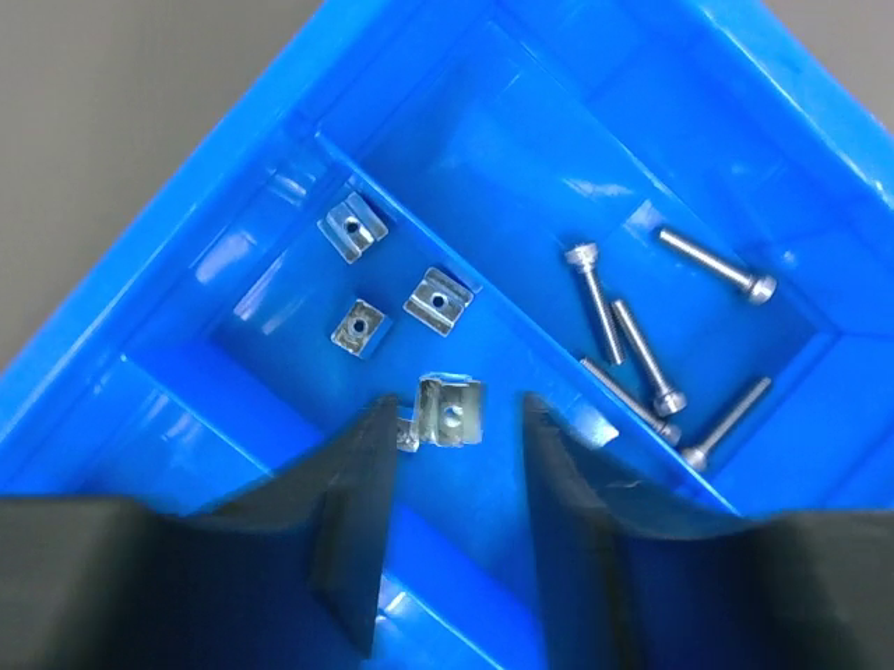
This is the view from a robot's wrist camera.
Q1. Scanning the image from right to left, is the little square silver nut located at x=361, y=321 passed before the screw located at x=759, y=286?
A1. no

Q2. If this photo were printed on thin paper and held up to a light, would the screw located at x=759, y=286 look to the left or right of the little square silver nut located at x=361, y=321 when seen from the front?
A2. right

